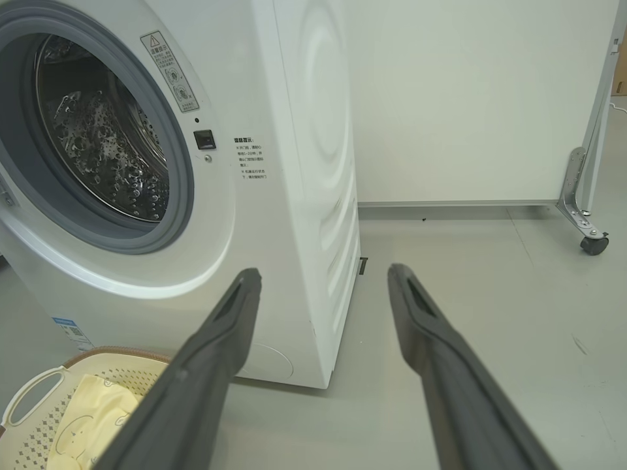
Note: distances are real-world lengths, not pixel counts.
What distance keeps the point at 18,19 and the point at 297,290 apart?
45.2 centimetres

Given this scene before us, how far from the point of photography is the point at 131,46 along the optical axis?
341 millimetres

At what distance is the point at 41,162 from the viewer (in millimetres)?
505

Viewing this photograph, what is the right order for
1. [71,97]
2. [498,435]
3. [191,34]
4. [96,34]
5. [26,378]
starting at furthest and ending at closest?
[26,378] > [71,97] > [96,34] > [191,34] > [498,435]

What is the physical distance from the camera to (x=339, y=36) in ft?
1.744

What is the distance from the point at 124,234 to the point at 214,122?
0.914ft

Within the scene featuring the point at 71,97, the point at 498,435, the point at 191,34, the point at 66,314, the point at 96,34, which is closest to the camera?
the point at 498,435

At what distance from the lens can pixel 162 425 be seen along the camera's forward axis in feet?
0.202

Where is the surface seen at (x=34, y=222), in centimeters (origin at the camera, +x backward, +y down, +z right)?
(-54.8, -2.1, -46.6)

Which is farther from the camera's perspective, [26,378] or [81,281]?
[26,378]

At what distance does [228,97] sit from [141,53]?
11.2 cm

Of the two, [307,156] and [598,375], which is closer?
[307,156]

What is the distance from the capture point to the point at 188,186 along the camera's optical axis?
0.422 metres

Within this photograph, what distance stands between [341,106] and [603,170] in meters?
1.228

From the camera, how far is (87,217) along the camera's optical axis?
21.02 inches

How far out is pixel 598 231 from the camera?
80.2 cm

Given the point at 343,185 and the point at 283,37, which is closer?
the point at 283,37

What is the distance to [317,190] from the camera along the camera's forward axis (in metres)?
0.463

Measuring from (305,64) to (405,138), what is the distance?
0.617 meters

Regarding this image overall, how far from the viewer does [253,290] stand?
100mm

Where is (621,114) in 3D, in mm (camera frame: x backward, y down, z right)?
(-1758, -695, 1772)

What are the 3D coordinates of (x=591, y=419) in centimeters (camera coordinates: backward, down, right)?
(-48.5, 29.2, 43.9)

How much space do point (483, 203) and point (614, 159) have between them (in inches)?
31.32
